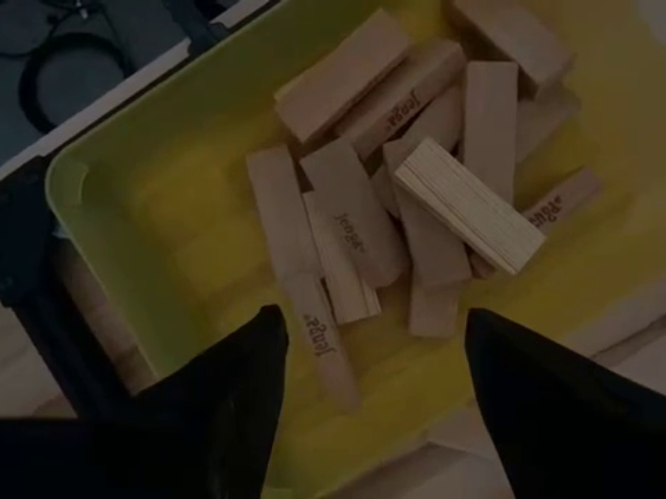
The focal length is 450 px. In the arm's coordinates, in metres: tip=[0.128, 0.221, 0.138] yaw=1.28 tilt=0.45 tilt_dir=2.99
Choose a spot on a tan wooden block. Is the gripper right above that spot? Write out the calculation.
Tan wooden block: at (436, 179)
Where the gripper would land: (379, 313)
Gap right in the picture ≈ 0.027 m
Gap up in the picture ≈ 0.061 m
Picture right, in the arm's axes = (cos(yaw), sin(yaw)) = (cos(1.28), sin(1.28)) = (0.287, 0.958)
Picture up, in the arm's axes = (-sin(yaw), cos(yaw)) = (-0.958, 0.287)
Move = gap right · picture right + gap up · picture up = 0.027 · (0.287, 0.958) + 0.061 · (-0.958, 0.287) = (-0.051, 0.043) m
Target = tip + move = (0.128, 0.221) + (-0.051, 0.043) = (0.077, 0.264) m
Length of the move = √((-0.051)² + 0.043²) = 0.067 m
Lined up (within 0.02 m)? 0.067 ≥ 0.02, so no
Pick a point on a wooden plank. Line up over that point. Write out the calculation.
Wooden plank: at (303, 286)
Where the gripper would land: (379, 313)
Gap right in the picture ≈ -0.037 m
Gap up in the picture ≈ 0.014 m
Picture right, in the arm's axes = (cos(yaw), sin(yaw)) = (cos(1.28), sin(1.28)) = (0.287, 0.958)
Picture up, in the arm's axes = (-sin(yaw), cos(yaw)) = (-0.958, 0.287)
Move = gap right · picture right + gap up · picture up = -0.037 · (0.287, 0.958) + 0.014 · (-0.958, 0.287) = (-0.024, -0.031) m
Target = tip + move = (0.128, 0.221) + (-0.024, -0.031) = (0.104, 0.190) m
Length of the move = √((-0.024)² + (-0.031)²) = 0.039 m
Lined up before the move (within 0.02 m)? 0.039 ≥ 0.02, so no
